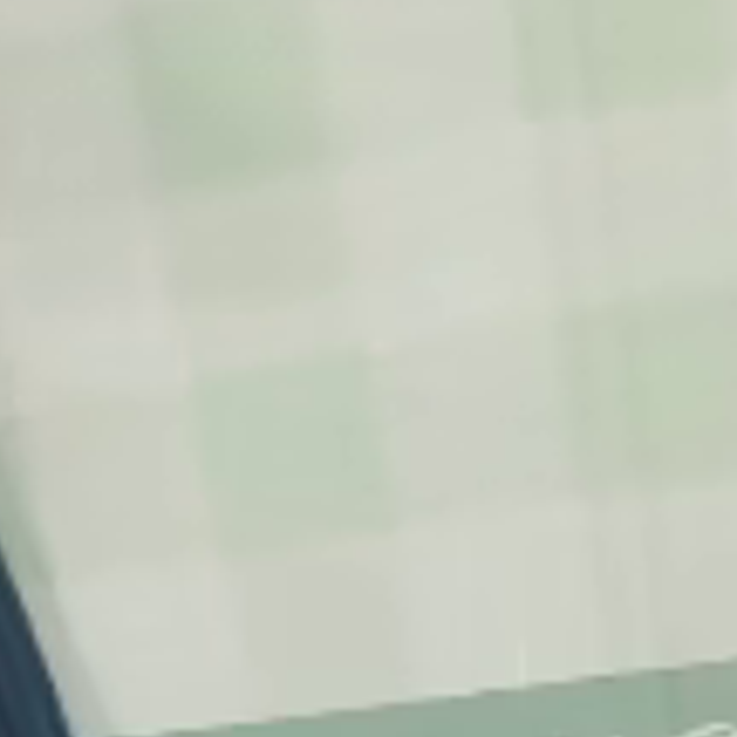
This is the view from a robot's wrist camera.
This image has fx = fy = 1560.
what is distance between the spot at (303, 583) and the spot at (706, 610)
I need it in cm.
9.1 centimetres.
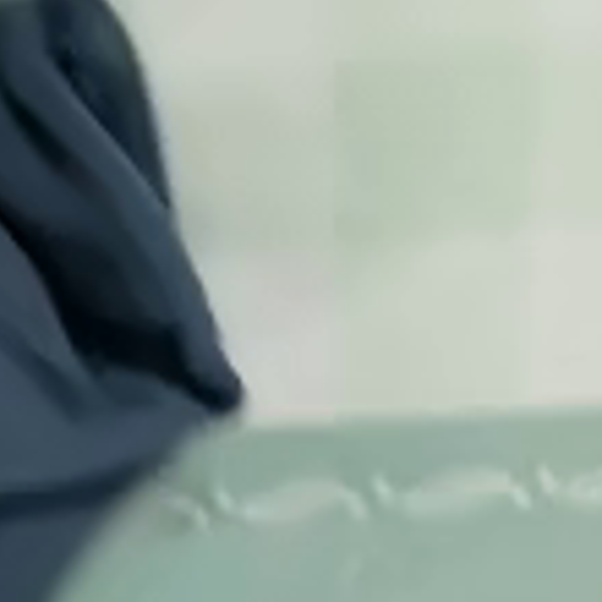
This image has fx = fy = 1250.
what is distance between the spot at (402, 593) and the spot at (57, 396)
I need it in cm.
9.5 centimetres.
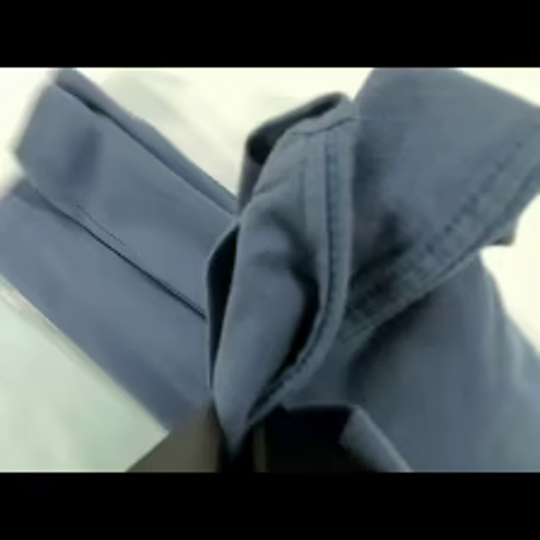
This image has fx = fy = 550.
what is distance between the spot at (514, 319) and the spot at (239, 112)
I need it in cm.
18.2 centimetres.
